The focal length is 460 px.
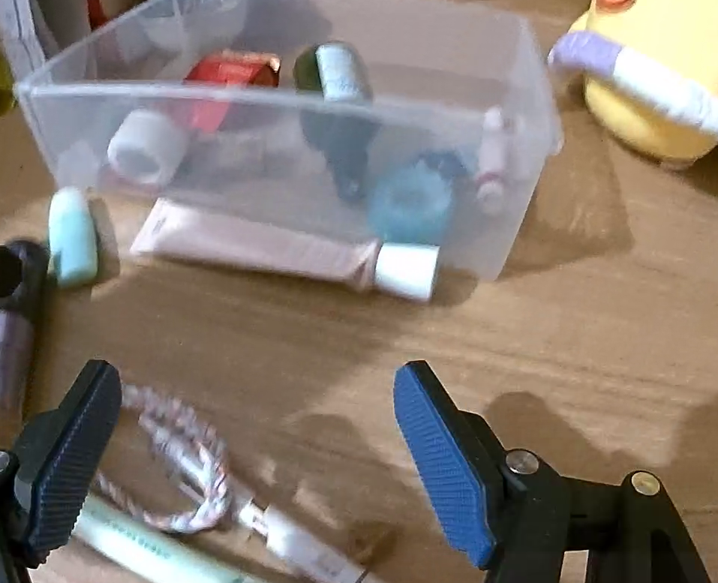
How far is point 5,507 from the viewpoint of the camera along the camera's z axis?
0.180ft

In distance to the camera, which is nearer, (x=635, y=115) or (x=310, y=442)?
(x=310, y=442)

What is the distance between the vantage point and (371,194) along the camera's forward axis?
18.3cm

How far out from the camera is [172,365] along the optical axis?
0.168 m

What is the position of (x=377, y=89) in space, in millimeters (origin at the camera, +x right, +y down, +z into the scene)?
(18, -139, 303)

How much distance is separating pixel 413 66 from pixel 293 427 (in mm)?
241

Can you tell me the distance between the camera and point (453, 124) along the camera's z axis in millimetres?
148

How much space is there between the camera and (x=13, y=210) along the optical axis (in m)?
0.225

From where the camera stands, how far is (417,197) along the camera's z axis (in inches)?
6.99

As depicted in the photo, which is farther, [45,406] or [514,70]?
[514,70]

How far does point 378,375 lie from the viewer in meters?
0.171

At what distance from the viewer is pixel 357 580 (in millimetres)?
115

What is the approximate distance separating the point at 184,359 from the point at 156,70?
8.89 inches

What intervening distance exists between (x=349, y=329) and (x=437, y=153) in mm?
75

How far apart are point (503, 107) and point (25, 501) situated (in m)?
0.316

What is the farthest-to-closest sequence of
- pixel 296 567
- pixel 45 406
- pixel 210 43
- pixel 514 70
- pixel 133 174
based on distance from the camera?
pixel 210 43, pixel 514 70, pixel 133 174, pixel 45 406, pixel 296 567

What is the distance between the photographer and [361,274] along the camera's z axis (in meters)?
0.184

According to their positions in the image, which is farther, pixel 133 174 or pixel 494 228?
pixel 133 174

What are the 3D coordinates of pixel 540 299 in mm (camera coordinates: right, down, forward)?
(81, 5, 196)

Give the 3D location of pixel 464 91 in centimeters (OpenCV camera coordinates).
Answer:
(7.6, -13.0, 28.7)

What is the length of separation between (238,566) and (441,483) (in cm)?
7.7

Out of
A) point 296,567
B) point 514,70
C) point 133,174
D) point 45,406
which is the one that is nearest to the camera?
point 296,567

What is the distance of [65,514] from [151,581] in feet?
0.238
